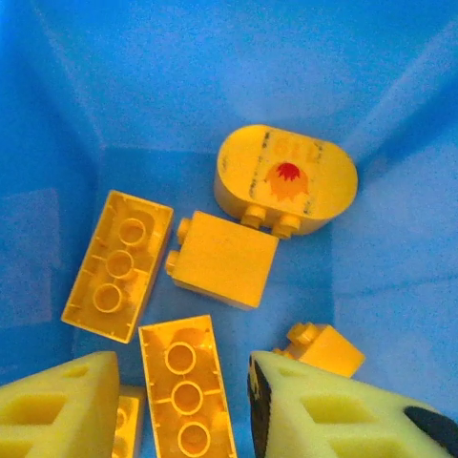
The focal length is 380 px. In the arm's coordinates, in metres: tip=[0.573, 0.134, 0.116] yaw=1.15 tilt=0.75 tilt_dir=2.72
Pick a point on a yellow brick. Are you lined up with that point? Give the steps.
Yellow brick: at (186, 405)
Going straight down, the gripper lands at: (182, 359)
Error right in the image ≈ 0.001 m
Error up in the image ≈ -0.018 m
Image right, in the arm's axes = (cos(yaw), sin(yaw)) = (cos(1.15), sin(1.15)) = (0.408, 0.913)
Image up, in the arm's axes = (-sin(yaw), cos(yaw)) = (-0.913, 0.408)
Move = error right × image right + error up × image up = 0.001 × (0.408, 0.913) + (-0.018) × (-0.913, 0.408) = (0.017, -0.006) m
Goal = tip + move = (0.573, 0.134) + (0.017, -0.006) = (0.590, 0.128) m
Distance to move = √(0.017² + (-0.006)²) = 0.018 m
Lined up (within 0.02 m)? 0.018 < 0.02, so yes
